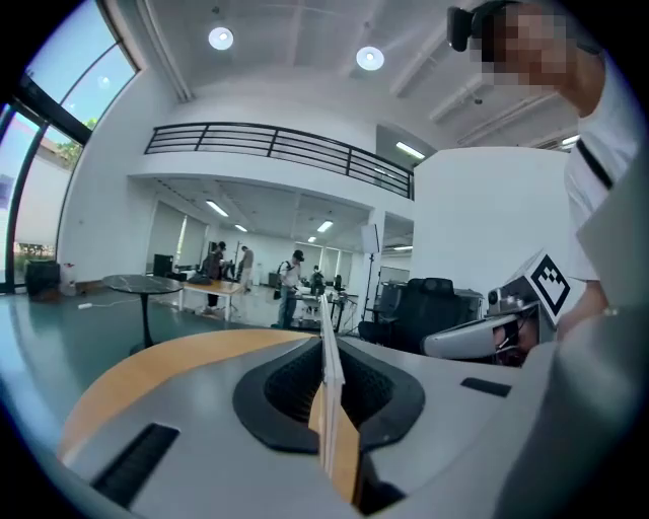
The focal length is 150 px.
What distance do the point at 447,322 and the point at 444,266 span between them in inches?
51.45

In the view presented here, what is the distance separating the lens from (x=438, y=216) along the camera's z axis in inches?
86.41

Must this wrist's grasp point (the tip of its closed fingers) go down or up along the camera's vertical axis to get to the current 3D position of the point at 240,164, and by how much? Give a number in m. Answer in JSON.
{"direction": "up", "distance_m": 1.668}

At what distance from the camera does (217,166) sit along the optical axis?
1926 mm

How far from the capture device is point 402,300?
1.761 m

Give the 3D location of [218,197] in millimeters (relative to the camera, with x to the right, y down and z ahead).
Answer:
(-2597, -1738, 3237)

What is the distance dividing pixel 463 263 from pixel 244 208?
5.049 meters

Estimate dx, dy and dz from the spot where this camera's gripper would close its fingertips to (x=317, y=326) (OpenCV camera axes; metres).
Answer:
(-0.088, 1.017, 2.501)

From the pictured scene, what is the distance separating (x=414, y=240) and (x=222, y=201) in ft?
15.384

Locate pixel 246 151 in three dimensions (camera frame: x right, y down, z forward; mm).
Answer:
(-1330, -2032, 2185)

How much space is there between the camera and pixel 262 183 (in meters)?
2.198

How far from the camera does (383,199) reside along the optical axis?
2.579 m

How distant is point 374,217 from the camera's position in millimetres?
2541

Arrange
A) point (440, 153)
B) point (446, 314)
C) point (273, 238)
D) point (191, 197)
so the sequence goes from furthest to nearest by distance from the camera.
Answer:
point (273, 238)
point (191, 197)
point (440, 153)
point (446, 314)

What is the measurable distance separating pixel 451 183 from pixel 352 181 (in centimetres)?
168.8

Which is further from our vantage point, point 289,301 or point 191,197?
point 191,197

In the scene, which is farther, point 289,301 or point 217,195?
point 217,195

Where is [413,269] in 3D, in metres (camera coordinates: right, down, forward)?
(1.721, 0.052, 2.673)

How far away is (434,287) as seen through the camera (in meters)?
1.274

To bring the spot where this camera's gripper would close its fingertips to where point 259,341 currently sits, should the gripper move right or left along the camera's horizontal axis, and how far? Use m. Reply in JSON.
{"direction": "left", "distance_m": 0.268}

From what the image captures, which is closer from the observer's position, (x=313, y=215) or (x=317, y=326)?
(x=317, y=326)

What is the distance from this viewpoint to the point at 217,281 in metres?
2.868

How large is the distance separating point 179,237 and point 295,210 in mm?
3883

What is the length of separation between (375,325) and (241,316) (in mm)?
2716

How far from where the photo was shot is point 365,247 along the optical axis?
2086mm

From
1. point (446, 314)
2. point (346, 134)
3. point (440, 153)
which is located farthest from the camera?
point (346, 134)

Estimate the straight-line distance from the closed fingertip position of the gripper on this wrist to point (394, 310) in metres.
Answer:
2.021
